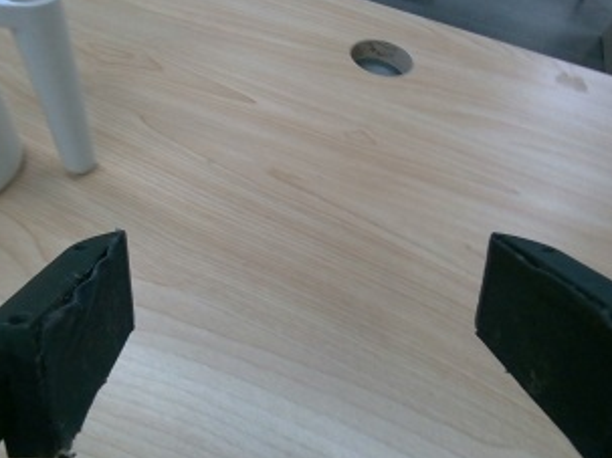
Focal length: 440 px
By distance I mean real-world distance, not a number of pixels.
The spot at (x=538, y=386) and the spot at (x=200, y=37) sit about 33 cm from each other.
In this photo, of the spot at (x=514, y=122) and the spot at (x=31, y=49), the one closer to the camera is the spot at (x=31, y=49).
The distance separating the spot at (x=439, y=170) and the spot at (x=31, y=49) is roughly 23 cm.
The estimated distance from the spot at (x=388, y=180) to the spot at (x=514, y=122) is 12 cm.
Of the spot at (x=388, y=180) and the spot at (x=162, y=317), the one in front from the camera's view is the spot at (x=162, y=317).
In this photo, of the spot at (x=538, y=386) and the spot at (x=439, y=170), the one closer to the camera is the spot at (x=538, y=386).
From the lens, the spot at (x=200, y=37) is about 33 cm away.
